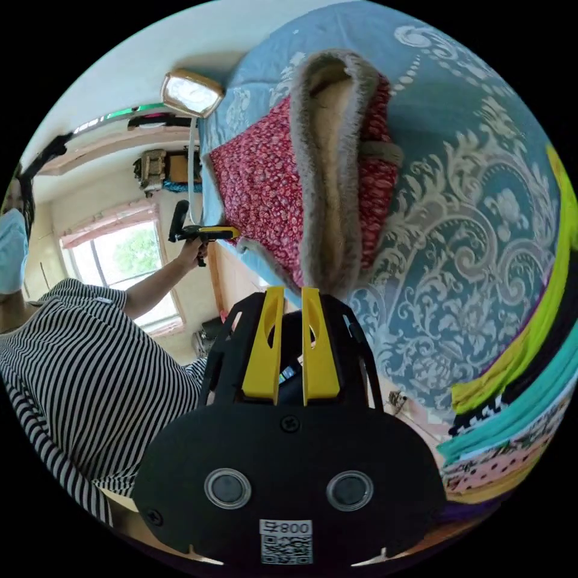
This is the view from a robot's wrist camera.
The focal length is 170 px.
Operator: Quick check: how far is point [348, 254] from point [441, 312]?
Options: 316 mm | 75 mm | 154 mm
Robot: 154 mm
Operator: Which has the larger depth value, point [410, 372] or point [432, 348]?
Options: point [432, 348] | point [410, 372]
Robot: point [410, 372]
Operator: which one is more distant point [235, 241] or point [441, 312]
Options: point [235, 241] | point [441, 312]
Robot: point [235, 241]
